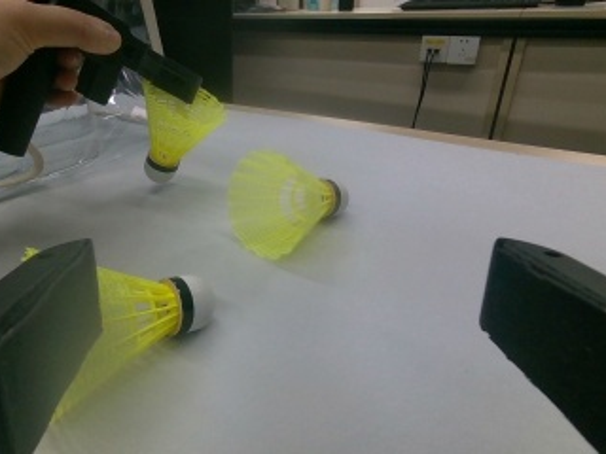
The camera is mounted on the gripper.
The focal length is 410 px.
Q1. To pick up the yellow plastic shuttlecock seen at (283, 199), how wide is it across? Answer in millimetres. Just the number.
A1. 59

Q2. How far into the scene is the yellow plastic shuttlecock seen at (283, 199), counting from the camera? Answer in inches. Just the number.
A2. 10.5

